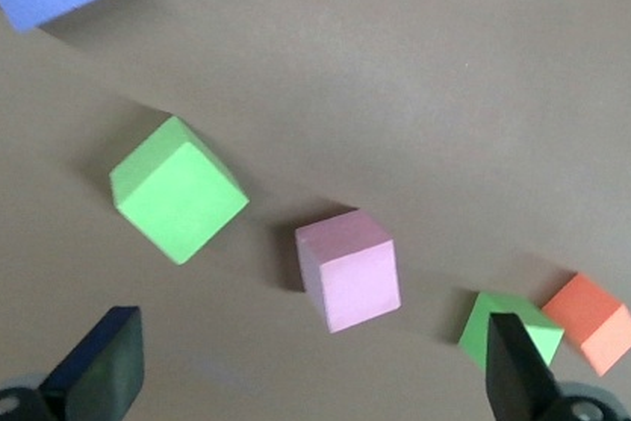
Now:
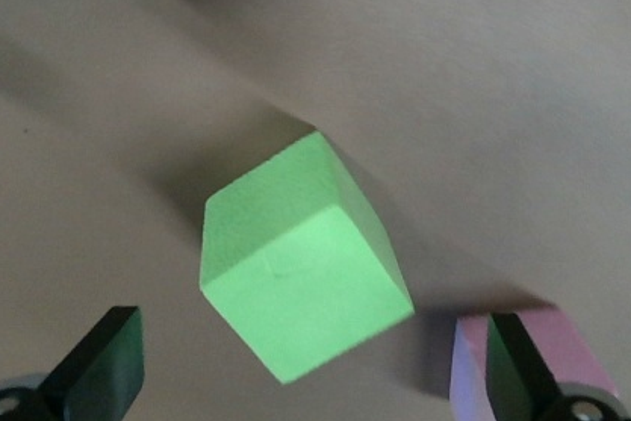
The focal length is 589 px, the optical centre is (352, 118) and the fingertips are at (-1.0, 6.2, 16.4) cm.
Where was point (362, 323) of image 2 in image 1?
[221, 215]
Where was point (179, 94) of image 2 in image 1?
[80, 106]
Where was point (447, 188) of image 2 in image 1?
[264, 140]
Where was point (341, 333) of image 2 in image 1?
[210, 224]
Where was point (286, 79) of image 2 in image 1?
[148, 86]
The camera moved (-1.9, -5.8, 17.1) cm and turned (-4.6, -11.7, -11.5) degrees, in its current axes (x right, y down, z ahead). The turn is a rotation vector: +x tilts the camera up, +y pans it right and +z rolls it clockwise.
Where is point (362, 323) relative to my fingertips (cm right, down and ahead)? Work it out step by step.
In image 1: (221, 215)
Lens distortion: small
Corrected for the turn = (221, 215) rotated by (4.6, 11.7, 11.5) degrees = (332, 150)
Parallax in y = 150 − 323 = -173 px
Pixels from centre = 150 − 118 = 32 px
Depth = (focal length × move down − pixels from centre × move ahead) ÷ parallax = (589 × (-5.8) − 32 × 17.1) ÷ (-173) = (-3416.2 − 547.2) ÷ (-173) = -3963.4 ÷ (-173) = 22.9 cm
Right of the camera = (x − centre x) × depth ÷ focal length = (362 − 352) × 22.9 ÷ 589 = 0.4 cm
Down from the camera = (y − centre y) × depth ÷ focal length = (323 − 118) × 22.9 ÷ 589 = 8.0 cm
From the fingertips = (right, down, depth) − fingertips = (0.4, 8.0, 22.9) − (-1.0, 6.2, 16.4) = (1.4, 1.8, 6.5) cm
Is that point where the fingertips would close? no
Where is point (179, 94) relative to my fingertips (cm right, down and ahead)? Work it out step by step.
In image 1: (80, 106)
Lens distortion: small
Corrected for the turn = (80, 106) rotated by (4.6, 11.7, 11.5) degrees = (225, 22)
Parallax in y = 22 − 94 = -72 px
Pixels from centre = 22 − 118 = -96 px
Depth = (focal length × move down − pixels from centre × move ahead) ÷ parallax = (589 × (-5.8) − (-96) × 17.1) ÷ (-72) = (-3416.2 − (-1641.6)) ÷ (-72) = -1774.6 ÷ (-72) = 24.6 cm
Right of the camera = (x − centre x) × depth ÷ focal length = (179 − 352) × 24.6 ÷ 589 = -7.2 cm
Down from the camera = (y − centre y) × depth ÷ focal length = (94 − 118) × 24.6 ÷ 589 = -1.0 cm
From the fingertips = (right, down, depth) − fingertips = (-7.2, -1.0, 24.6) − (-1.0, 6.2, 16.4) = (-6.2, -7.2, 8.2) cm
Is that point where the fingertips would close? no
